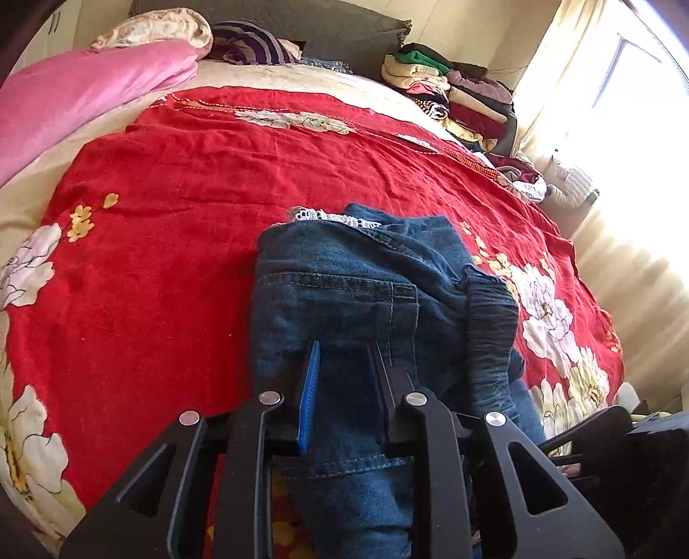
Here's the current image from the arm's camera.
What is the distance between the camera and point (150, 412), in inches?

approximately 3.7 in

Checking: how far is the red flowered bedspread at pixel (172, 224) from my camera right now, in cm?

approximately 16.7 cm

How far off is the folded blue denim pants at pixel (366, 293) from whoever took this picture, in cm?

approximately 13.0 cm

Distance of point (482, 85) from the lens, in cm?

approximately 126.8 cm

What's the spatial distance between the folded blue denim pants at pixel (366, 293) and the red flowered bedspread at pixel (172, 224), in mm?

approximately 153 mm

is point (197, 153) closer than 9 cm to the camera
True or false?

false

